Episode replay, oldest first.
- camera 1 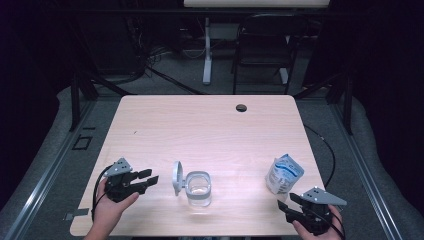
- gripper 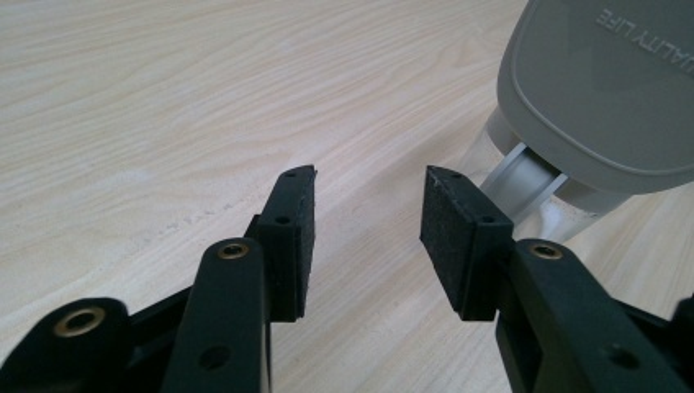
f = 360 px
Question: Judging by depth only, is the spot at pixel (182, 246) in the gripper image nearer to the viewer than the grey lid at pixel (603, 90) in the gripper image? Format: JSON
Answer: {"value": false}

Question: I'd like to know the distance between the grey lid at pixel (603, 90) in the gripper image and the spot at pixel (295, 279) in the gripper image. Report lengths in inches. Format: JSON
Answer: {"value_in": 4.5}

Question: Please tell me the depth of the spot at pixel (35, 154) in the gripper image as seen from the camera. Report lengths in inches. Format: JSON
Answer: {"value_in": 8.1}

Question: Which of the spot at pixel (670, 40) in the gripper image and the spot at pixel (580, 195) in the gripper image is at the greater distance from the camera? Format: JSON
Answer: {"value": "spot at pixel (580, 195) in the gripper image"}

